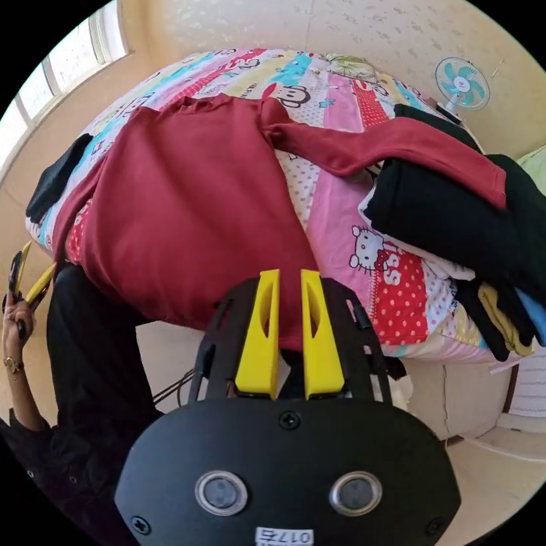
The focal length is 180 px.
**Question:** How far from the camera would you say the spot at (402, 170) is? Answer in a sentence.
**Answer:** In camera coordinates, the spot at (402, 170) has a depth of 21.9 centimetres.

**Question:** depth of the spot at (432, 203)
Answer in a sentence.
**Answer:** From the lens, the spot at (432, 203) is about 20.2 centimetres away.

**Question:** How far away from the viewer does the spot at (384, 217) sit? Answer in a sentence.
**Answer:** The photo places the spot at (384, 217) at a depth of 25.9 centimetres.

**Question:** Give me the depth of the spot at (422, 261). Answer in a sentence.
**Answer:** Looking through the camera, the spot at (422, 261) is about 32.3 centimetres away.

